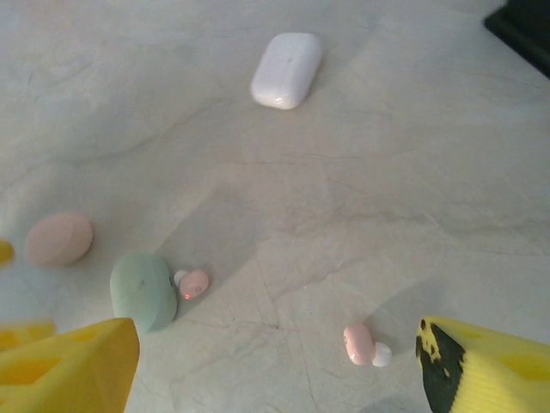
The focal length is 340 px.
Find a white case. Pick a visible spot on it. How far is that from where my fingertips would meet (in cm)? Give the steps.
Where the fingertips would meet: pixel (276, 335), depth ≈ 9.3 cm
White case: pixel (290, 59), depth ≈ 24.2 cm
Forward = object depth − fingertip depth = 24.2 − 9.3 = 14.9 cm
Right of the fingertips ≈ 1.3 cm
Down from the fingertips ≈ -14.2 cm
Total distance = √(forward² + right² + down²) = √(14.9² + 1.3² + (-14.2)²) = 20.6 cm
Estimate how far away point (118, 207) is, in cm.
29.6
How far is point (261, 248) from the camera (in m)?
0.23
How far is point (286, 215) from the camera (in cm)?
23.3
